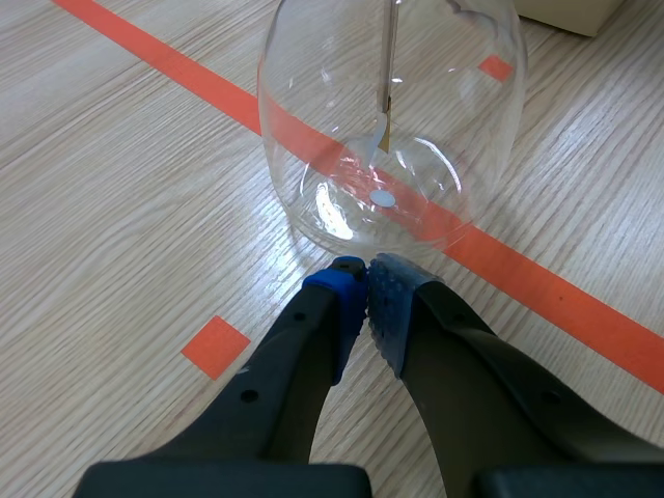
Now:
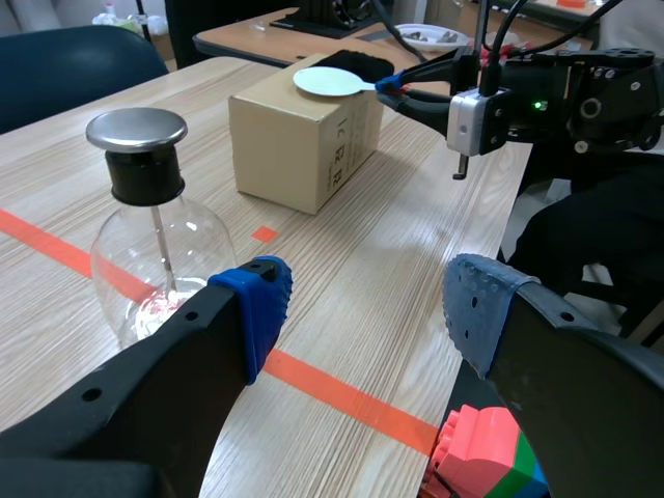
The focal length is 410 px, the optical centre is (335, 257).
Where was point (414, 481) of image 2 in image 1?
out of view
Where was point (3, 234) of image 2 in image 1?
[130, 55]
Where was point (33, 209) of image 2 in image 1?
[165, 21]
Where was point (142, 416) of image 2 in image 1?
on the gripper
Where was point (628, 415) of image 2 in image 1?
on the gripper
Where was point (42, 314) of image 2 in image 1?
[181, 173]
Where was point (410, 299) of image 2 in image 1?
out of view
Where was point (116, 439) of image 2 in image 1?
on the gripper
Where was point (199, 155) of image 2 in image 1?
out of view
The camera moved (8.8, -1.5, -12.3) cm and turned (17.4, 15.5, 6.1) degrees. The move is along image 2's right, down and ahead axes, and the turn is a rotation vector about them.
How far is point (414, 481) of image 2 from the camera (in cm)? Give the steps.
Same point in image 1: out of view, so can't triangulate
Depth ≈ 23.5 cm
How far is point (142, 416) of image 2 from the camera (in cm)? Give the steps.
Same point in image 1: it moves with the camera, so can't triangulate
Depth ≈ 7.5 cm
